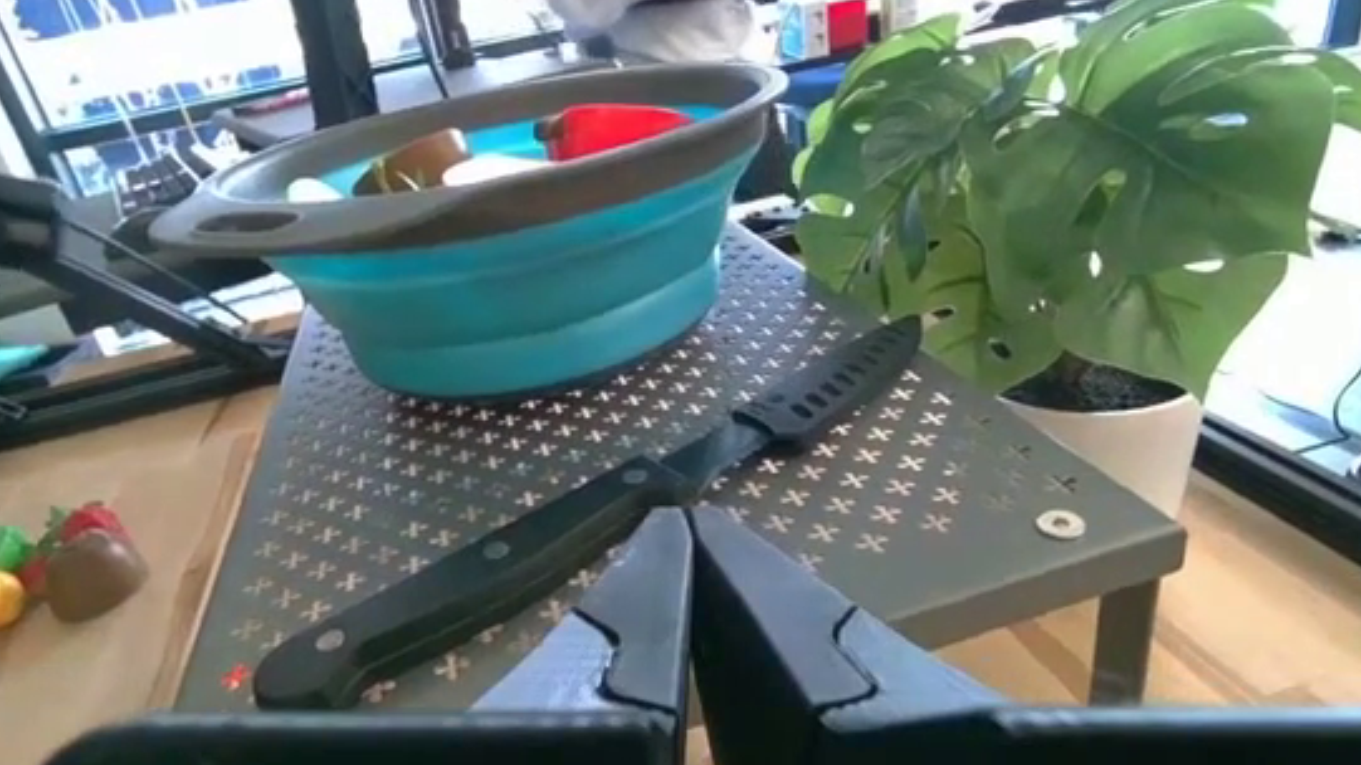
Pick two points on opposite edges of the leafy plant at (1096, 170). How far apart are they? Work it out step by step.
True size: about 14.9 cm
Endpoints: (910, 28), (1266, 300)
Apparent size = sqrt((1266 - 910)^2 + (300 - 28)^2) = 448 px
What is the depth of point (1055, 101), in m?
0.25
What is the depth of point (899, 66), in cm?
29.6
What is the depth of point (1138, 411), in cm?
30.0
